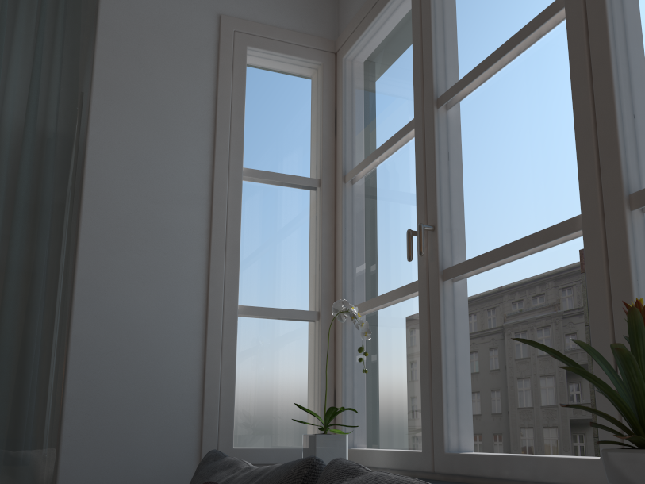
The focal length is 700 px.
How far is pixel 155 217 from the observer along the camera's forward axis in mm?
2494

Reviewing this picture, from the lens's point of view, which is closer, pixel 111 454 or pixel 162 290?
pixel 111 454

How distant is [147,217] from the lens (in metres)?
2.48

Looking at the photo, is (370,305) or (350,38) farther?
(350,38)

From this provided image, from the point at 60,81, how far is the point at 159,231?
62cm

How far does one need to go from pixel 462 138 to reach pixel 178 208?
1005 inches

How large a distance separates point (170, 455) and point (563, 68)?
2577 cm

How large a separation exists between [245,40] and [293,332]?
1106 inches

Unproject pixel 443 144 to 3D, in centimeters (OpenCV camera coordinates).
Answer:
(328, -264, 1926)

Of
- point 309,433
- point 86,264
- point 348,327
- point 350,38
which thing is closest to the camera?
point 86,264

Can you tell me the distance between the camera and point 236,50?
278 centimetres

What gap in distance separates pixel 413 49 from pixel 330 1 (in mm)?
864

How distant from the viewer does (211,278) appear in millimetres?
2502

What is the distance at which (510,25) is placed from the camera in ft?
84.3

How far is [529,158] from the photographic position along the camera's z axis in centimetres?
2640

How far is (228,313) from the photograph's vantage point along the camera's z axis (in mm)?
2500

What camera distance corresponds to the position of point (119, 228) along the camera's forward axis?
2437 millimetres

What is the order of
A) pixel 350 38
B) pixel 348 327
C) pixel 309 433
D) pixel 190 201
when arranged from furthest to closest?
pixel 309 433
pixel 348 327
pixel 350 38
pixel 190 201

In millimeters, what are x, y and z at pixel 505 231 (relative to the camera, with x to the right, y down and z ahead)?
(7006, -400, 26865)

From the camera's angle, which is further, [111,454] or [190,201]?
[190,201]

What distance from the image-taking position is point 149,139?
2561 mm

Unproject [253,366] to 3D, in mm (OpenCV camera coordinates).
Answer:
(-2944, 5333, 29694)

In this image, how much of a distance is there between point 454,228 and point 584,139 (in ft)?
114
